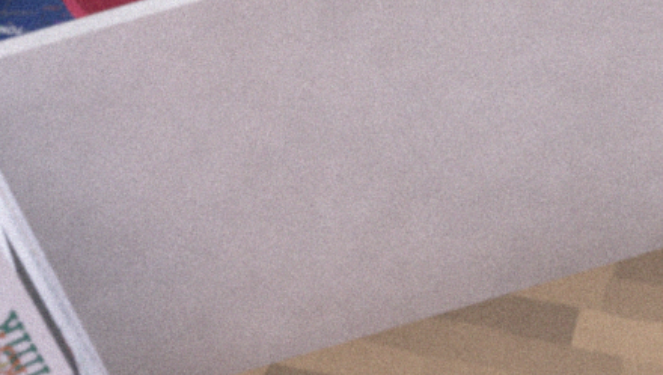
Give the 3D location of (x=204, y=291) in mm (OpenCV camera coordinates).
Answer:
(-42, 34, 407)

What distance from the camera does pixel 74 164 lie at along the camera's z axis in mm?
350

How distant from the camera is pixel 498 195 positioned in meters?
0.41

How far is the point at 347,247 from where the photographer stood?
0.41 metres

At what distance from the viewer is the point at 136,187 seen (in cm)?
36.3

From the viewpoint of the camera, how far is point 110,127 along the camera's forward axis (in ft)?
1.13

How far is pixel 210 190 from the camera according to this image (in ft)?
1.22

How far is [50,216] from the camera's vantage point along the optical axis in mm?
363

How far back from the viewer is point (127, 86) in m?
0.33

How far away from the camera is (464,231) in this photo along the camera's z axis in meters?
0.42
